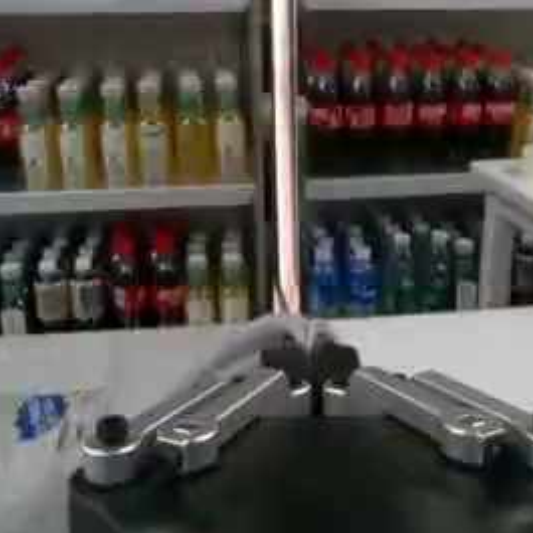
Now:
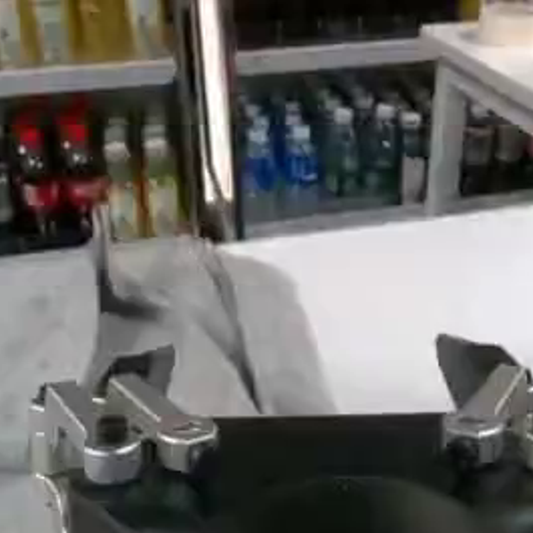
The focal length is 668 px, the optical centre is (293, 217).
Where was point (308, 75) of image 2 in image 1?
[370, 202]
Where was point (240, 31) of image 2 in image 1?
[312, 162]
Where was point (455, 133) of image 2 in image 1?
[502, 257]
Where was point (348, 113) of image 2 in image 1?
[406, 237]
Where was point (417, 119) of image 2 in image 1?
[469, 245]
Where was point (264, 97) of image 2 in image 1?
[330, 221]
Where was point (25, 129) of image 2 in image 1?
[120, 240]
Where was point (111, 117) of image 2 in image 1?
[194, 233]
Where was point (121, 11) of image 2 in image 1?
[211, 142]
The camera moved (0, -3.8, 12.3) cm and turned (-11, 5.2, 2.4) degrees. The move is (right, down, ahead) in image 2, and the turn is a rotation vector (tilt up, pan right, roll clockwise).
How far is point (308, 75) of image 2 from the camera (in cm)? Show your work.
Match in image 1: (370, 202)
Lens distortion: small
Corrected for the turn = (370, 202) rotated by (11, -5.2, -2.4) degrees = (307, 70)
Shift in y = 70 - 75 = -5 px, too small to triangulate
Depth ≈ 137.9 cm
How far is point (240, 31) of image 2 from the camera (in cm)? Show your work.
Match in image 1: (312, 162)
Lens distortion: small
Corrected for the turn = (312, 162) rotated by (11, -5.2, -2.4) degrees = (246, 29)
Shift in x = 246 - 240 = 6 px, too small to triangulate
Depth ≈ 114.5 cm
